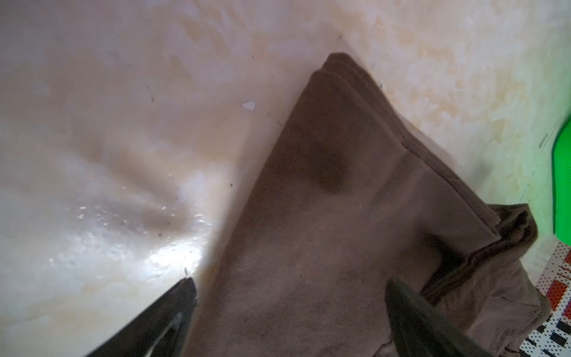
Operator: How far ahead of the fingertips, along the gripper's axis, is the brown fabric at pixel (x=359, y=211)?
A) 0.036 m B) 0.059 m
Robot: B
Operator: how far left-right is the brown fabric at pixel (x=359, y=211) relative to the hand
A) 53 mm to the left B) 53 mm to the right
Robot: B
